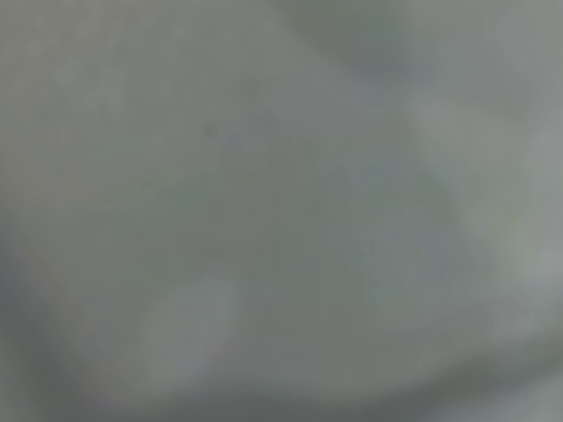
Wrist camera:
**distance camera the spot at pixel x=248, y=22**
113 mm

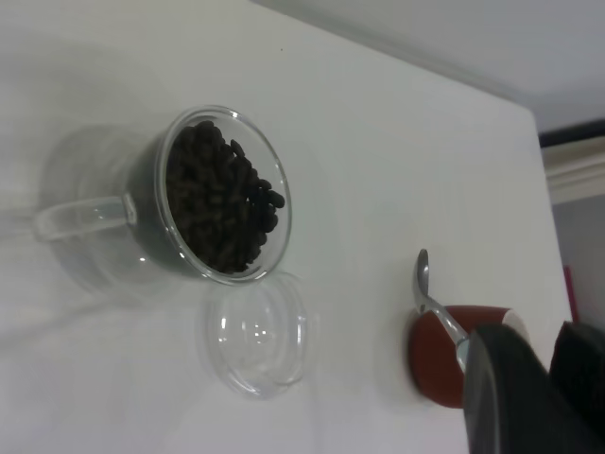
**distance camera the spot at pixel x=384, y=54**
599 mm

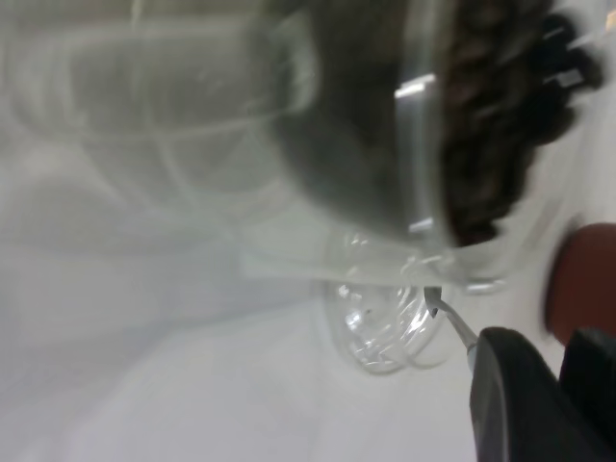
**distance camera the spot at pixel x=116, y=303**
145 mm

